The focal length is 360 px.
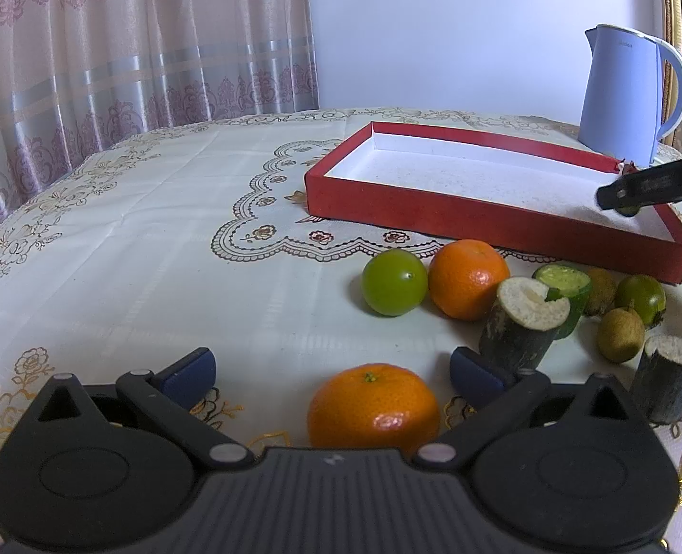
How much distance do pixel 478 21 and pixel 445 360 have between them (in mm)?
1148

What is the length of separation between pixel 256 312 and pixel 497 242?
0.16 meters

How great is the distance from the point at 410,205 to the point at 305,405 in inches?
5.93

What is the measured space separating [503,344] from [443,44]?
114.8 centimetres

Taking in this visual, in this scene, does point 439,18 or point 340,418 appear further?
point 439,18

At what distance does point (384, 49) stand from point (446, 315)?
3.838 feet

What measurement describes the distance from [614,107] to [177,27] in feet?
3.31

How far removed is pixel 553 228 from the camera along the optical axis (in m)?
0.20

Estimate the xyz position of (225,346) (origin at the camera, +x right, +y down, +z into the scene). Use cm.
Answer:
(-5.7, 3.5, 16.9)

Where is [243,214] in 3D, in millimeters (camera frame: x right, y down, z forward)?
(-80, -51, 285)

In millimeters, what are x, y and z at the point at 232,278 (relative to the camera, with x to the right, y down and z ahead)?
(-67, 1, 216)

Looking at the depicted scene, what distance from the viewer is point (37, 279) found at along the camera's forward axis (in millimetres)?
221

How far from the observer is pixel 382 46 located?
1.03 metres

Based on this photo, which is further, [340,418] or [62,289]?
[62,289]

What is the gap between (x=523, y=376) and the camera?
9.3cm

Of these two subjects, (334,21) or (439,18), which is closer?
(439,18)

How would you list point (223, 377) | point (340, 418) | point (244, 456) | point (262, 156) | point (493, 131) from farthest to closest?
1. point (493, 131)
2. point (262, 156)
3. point (223, 377)
4. point (340, 418)
5. point (244, 456)

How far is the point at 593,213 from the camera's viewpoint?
26.9 centimetres

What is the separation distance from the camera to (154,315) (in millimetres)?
188

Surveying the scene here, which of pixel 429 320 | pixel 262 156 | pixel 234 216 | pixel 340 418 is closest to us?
pixel 340 418

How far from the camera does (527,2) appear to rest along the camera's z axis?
73.3 centimetres

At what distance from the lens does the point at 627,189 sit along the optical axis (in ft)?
0.57

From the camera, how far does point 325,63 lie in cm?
115.5
